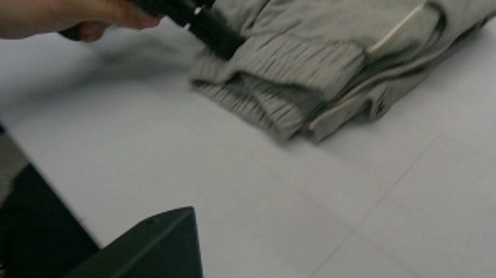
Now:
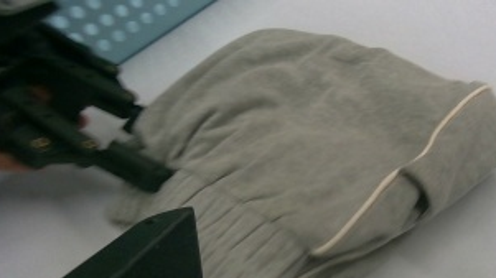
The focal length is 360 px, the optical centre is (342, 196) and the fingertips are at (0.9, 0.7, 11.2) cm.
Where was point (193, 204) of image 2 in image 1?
[269, 47]
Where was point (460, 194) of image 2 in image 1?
[466, 25]
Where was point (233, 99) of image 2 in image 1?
out of view
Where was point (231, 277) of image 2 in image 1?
[310, 71]
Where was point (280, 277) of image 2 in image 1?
[347, 67]
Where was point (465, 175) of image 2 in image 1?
[469, 12]
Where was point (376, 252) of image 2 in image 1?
[407, 75]
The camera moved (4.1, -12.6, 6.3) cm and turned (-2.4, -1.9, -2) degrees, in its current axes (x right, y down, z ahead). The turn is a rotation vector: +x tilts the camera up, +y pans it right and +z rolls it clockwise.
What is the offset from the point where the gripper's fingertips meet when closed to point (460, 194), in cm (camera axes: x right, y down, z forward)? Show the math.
Match in image 1: (466, 25)
Lens distortion: small
Corrected for the turn = (466, 25) rotated by (2.4, 1.9, 2) degrees = (489, 9)
Shift in y = 9 − 194 = -185 px
Pixels from centre = 9 − 196 = -187 px
Depth = (focal length × move down − pixels from centre × move ahead) ÷ shift = (360 × (-12.6) − (-187) × 6.3) ÷ (-185) = (-4536 − (-1178.1)) ÷ (-185) = -3357.9 ÷ (-185) = 18.2 cm
Right of the camera = (x − centre x) × depth ÷ focal length = (460 − 342) × 18.2 ÷ 360 = 6.0 cm
Down from the camera = (y − centre y) × depth ÷ focal length = (194 − 196) × 18.2 ÷ 360 = -0.1 cm
From the fingertips = (right, down, depth) − fingertips = (6.0, -0.1, 18.2) − (0.9, 0.7, 11.2) = (5.1, -0.8, 7.0) cm
Between the fingers? no
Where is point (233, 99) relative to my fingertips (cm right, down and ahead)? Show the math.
Match in image 1: out of view, so can't triangulate
Estimated depth ≈ 23.2 cm
Right of the camera = (x − centre x) × depth ÷ focal length = (233 − 342) × 23.2 ÷ 360 = -7.0 cm
Down from the camera = (y − centre y) × depth ÷ focal length = (99 − 196) × 23.2 ÷ 360 = -6.3 cm
From the fingertips = (right, down, depth) − fingertips = (-7.0, -6.3, 23.2) − (0.9, 0.7, 11.2) = (-7.9, -7.0, 12.0) cm
Between the fingers? no
